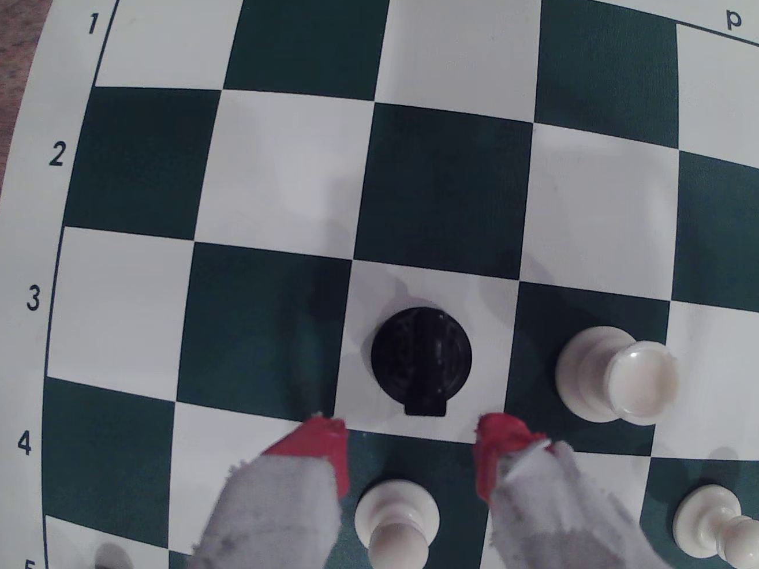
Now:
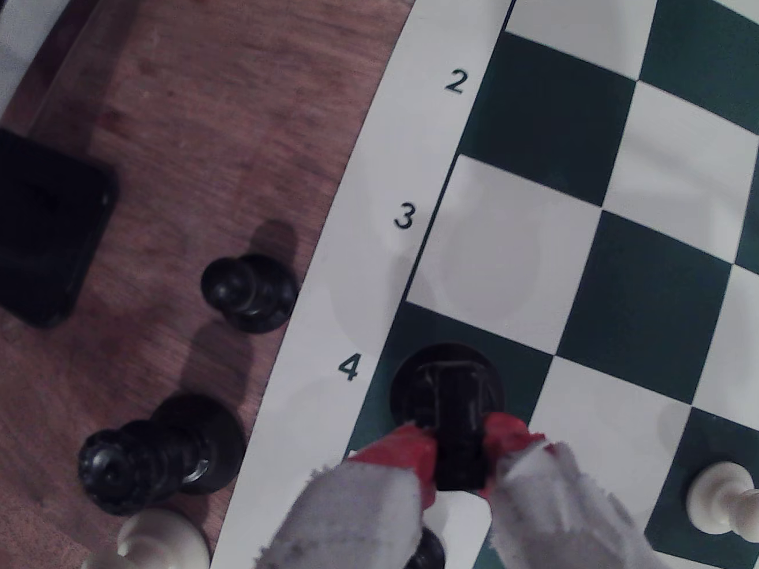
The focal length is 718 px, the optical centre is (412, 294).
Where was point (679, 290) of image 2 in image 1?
[297, 306]
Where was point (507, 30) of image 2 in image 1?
[97, 85]
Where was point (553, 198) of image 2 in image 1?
[150, 244]
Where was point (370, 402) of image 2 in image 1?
[44, 473]
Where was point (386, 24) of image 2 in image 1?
[6, 117]
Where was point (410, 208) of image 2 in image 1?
[36, 290]
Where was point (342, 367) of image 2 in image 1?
[20, 444]
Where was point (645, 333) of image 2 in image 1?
[267, 362]
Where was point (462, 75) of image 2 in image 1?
[61, 146]
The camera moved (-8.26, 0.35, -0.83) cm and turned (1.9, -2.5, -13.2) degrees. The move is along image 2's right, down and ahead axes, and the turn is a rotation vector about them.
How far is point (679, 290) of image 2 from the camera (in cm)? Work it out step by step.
Match in image 1: (297, 306)
Lens distortion: too large to triangulate
Depth ≈ 16.1 cm
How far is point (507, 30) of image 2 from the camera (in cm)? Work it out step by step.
Match in image 1: (97, 85)
Lens distortion: too large to triangulate
Depth ≈ 16.9 cm
